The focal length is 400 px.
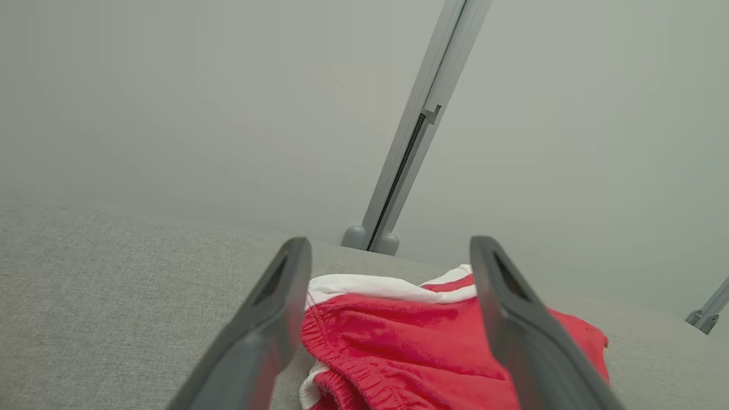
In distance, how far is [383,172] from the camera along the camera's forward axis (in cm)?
72.8

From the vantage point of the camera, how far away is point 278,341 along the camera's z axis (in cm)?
8.1

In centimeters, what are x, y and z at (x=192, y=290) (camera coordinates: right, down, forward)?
(-12.1, 6.2, 29.2)

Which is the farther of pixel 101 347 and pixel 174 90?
pixel 174 90

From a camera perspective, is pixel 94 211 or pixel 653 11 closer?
pixel 94 211

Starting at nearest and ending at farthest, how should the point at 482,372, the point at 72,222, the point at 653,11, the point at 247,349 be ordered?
the point at 247,349 < the point at 482,372 < the point at 72,222 < the point at 653,11

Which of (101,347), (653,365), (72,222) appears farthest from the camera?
(653,365)

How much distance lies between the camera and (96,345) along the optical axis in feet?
0.75

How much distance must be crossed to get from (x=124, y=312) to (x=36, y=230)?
117 mm

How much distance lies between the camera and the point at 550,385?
63 millimetres

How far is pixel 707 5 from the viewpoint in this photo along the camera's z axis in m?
0.66

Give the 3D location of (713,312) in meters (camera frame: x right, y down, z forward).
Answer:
(0.968, 0.299, 0.987)

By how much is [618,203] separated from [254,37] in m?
0.79

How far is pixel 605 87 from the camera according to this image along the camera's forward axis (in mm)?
705

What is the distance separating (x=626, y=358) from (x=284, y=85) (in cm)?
59.1

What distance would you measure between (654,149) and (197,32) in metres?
0.87

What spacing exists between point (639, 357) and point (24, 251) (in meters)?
0.58

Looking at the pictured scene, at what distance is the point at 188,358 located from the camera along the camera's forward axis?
9.37 inches

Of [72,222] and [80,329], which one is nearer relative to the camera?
[80,329]

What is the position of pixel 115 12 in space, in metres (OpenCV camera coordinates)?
(-0.331, -0.257, 0.559)

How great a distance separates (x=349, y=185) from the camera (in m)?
0.73

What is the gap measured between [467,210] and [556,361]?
74.0cm

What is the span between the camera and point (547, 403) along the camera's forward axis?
6.2 cm
